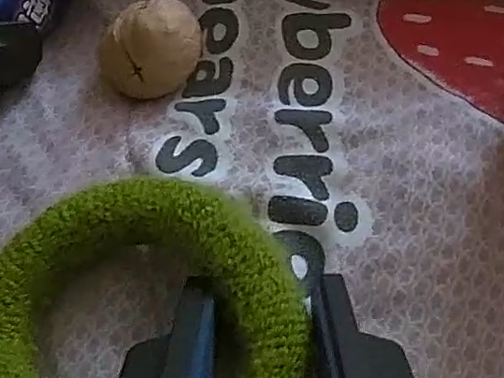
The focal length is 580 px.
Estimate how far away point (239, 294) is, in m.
0.113
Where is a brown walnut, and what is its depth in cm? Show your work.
Location: (150, 59)
Edges: (99, 49), (202, 49)
Size in pixels = 202 − 99 = 103 px
Real size ≈ 3.2 cm
Depth = focal length × real size / size in pixels = 580 × 3.2 / 103 = 18.0 cm
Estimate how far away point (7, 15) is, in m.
0.170
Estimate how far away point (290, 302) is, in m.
0.112
